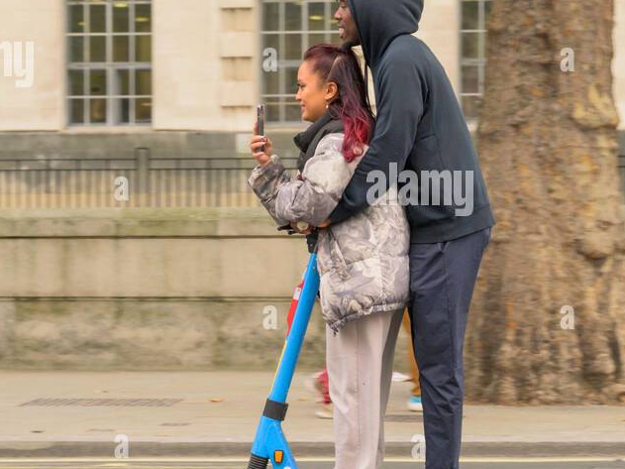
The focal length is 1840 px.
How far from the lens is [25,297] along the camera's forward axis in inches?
566

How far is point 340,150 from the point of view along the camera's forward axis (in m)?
6.18

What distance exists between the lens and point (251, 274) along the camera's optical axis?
14027 mm

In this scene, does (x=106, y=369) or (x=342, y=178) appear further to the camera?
(x=106, y=369)

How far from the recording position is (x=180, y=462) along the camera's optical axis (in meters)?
10.1

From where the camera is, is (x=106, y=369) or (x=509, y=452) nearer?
(x=509, y=452)

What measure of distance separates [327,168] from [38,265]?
27.7 feet

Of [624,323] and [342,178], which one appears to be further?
[624,323]

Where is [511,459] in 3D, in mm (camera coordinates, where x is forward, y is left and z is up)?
(10046, -1089, -1232)

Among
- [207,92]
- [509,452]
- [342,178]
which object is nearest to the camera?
[342,178]

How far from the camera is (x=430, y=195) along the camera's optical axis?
6.25 metres

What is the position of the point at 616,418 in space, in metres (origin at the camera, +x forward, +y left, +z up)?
(11.09, -1.84, -1.12)

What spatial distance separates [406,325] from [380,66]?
624 cm

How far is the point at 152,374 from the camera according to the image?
556 inches

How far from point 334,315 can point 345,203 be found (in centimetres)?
38

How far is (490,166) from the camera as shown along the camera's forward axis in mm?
11899

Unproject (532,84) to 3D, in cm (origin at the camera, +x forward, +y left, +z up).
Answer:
(1176, -141, 96)

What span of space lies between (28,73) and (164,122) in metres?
2.39

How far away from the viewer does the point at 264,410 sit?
6344 millimetres

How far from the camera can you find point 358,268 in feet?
20.3

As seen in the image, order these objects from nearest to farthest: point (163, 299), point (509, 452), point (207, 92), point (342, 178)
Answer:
point (342, 178) → point (509, 452) → point (163, 299) → point (207, 92)

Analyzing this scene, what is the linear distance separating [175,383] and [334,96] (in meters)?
7.45

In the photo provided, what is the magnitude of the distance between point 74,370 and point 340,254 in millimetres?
8447
